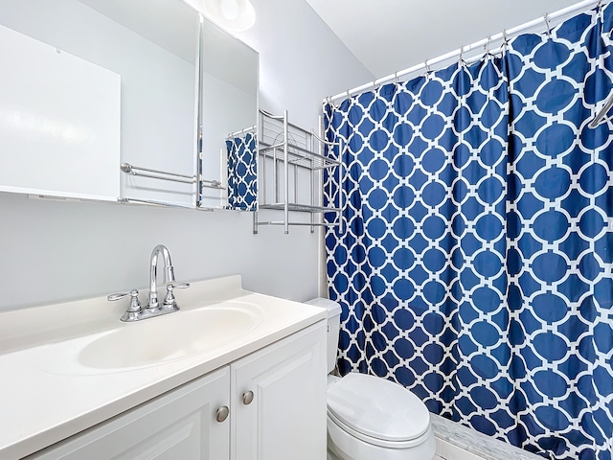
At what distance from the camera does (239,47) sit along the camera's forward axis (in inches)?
48.5

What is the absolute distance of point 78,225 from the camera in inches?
32.2

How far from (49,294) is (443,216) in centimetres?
161

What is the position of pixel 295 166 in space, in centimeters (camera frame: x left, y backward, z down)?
(6, -158, -37)

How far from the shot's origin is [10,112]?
0.69 meters

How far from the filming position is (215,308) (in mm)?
982

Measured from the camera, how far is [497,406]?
1.30 metres

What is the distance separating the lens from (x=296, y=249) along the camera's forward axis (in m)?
1.61

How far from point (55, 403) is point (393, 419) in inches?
41.9

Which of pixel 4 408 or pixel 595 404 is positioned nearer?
pixel 4 408

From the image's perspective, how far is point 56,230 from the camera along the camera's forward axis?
2.56 feet

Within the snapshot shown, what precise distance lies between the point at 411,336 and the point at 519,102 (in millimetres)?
1274

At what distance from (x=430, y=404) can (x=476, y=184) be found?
1.21 metres

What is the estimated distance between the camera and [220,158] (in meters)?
1.15

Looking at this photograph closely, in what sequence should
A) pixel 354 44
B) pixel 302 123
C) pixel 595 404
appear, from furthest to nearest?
pixel 354 44, pixel 302 123, pixel 595 404

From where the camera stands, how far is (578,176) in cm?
111

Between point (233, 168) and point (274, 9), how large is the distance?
38.7 inches

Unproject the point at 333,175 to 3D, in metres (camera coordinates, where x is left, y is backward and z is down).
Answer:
(-0.18, -1.79, -0.36)

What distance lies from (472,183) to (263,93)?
45.2 inches

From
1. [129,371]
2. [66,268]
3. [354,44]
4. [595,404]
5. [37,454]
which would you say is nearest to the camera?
[37,454]

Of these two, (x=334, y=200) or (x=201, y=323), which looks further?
(x=334, y=200)

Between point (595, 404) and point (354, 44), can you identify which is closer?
point (595, 404)

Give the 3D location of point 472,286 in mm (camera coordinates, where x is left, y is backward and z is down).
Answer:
(-820, -1330, 276)
